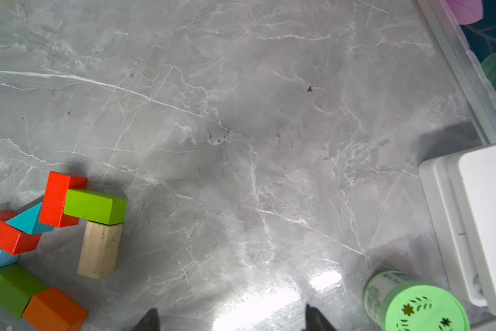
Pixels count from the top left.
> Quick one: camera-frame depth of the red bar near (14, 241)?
283 millimetres
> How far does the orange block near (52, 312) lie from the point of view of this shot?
277 millimetres
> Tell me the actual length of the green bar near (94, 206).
70 millimetres
